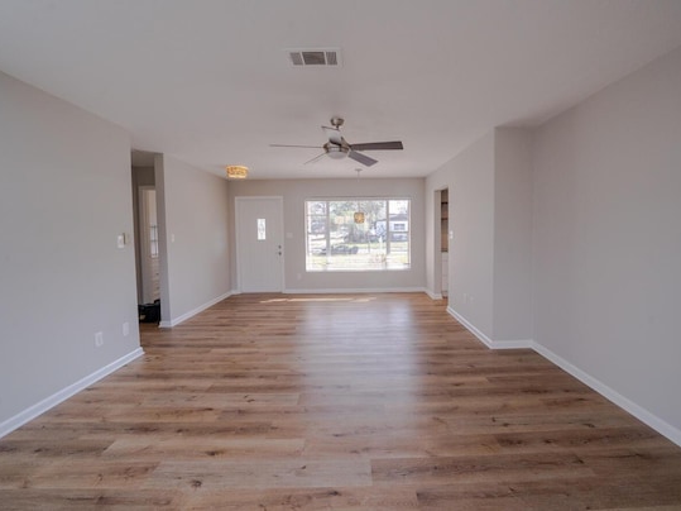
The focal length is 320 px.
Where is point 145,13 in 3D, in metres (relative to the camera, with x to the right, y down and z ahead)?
(-1.01, -1.26, 1.73)

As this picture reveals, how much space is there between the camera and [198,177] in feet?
18.6

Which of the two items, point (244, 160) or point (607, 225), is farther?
point (244, 160)

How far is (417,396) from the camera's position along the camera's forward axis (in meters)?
2.63

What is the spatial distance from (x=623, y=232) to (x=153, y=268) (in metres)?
6.64

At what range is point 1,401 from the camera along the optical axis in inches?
92.4

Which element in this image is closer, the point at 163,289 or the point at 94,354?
the point at 94,354

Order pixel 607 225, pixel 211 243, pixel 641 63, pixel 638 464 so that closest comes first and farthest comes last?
pixel 638 464
pixel 641 63
pixel 607 225
pixel 211 243

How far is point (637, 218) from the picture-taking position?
2221 mm

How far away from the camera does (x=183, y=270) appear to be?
202 inches

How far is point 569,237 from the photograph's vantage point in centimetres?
296

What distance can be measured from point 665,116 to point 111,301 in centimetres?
486

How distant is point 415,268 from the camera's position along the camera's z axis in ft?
22.9

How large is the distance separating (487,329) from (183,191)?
15.8ft

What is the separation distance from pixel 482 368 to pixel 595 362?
94 cm

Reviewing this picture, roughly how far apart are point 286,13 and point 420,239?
18.6ft

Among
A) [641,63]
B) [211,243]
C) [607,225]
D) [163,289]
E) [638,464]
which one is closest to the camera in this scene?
[638,464]

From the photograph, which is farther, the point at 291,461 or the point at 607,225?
the point at 607,225

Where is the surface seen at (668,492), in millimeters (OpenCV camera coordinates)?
(1715, 1236, 1595)

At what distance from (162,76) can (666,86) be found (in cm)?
345

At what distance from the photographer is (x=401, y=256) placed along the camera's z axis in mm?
7041

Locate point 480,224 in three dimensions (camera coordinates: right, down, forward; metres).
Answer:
(1.75, -0.38, 3.93)

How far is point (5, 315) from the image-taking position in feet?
7.80
